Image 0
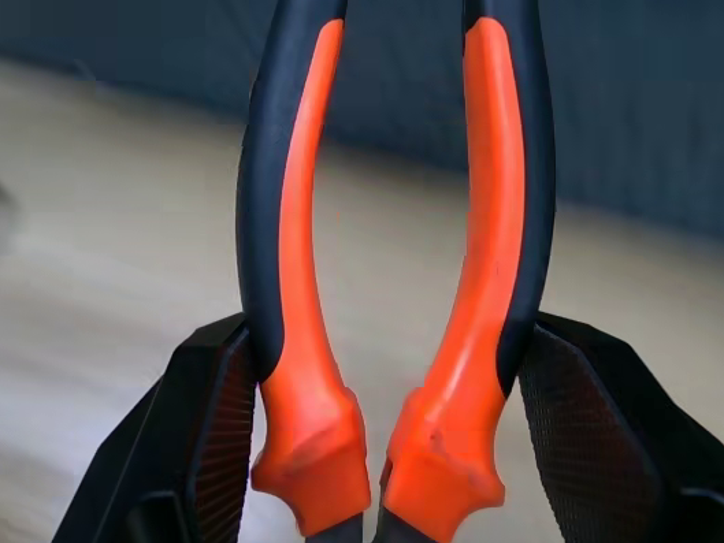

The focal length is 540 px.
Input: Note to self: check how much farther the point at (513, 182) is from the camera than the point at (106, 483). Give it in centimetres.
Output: around 2.8cm
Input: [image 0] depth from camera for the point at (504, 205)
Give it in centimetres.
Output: around 8.8cm
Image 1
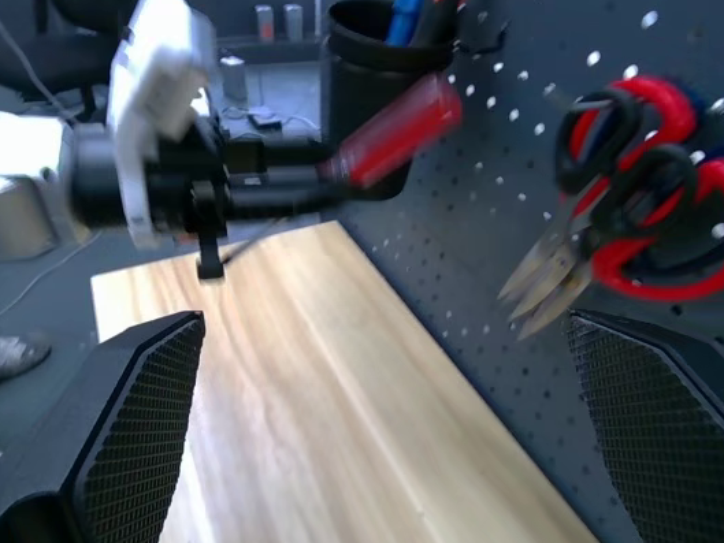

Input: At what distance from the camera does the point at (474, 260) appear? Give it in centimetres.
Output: around 42.6cm
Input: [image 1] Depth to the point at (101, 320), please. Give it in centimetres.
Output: around 51.3cm
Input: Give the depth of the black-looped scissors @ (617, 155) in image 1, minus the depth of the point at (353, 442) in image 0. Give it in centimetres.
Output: 14.9cm
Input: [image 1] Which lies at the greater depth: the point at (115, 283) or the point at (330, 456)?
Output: the point at (115, 283)
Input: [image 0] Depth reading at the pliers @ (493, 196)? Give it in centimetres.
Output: around 9.0cm
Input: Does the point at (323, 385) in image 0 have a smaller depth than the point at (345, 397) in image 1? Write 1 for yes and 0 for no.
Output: 1
